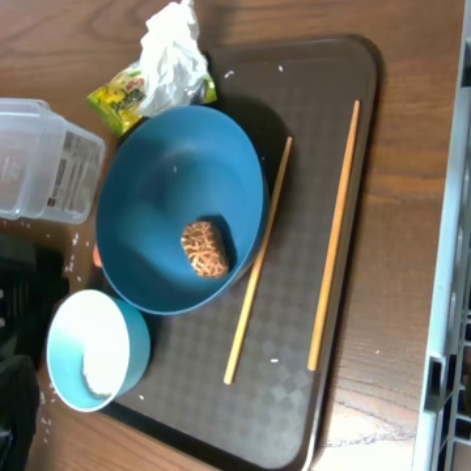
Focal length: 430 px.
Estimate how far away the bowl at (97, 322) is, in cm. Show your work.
Actual size: about 12.4 cm
Opposite edges: (68, 406), (120, 301)
Apparent size = sqrt((120 - 68)^2 + (406 - 301)^2) = 117 px
Distance = focal length * actual size / apparent size = 430 * 12.4 / 117 = 45.6 cm
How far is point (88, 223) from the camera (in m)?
0.526
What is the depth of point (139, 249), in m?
0.465
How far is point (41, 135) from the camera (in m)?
0.447
